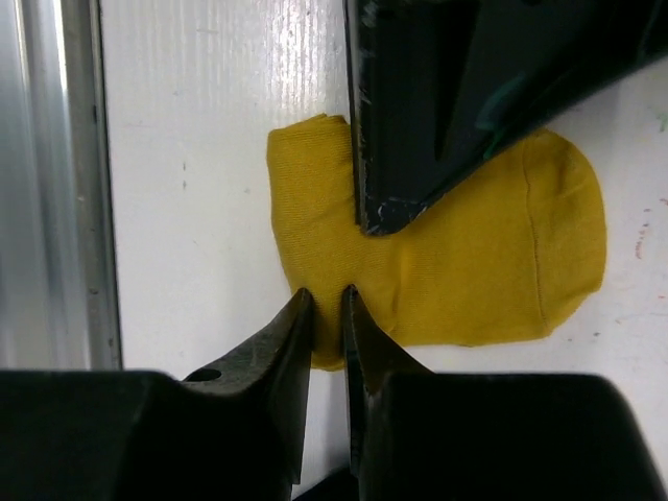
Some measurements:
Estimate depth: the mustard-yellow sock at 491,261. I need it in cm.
15.3 cm
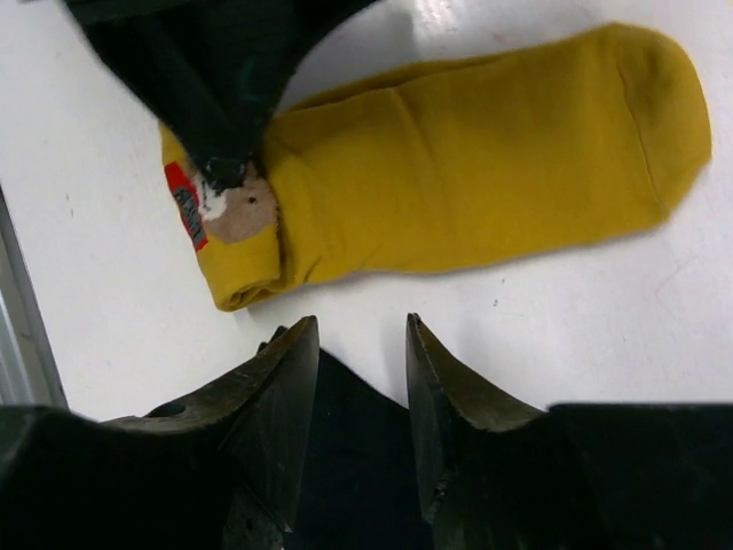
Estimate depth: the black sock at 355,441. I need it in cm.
19.6 cm
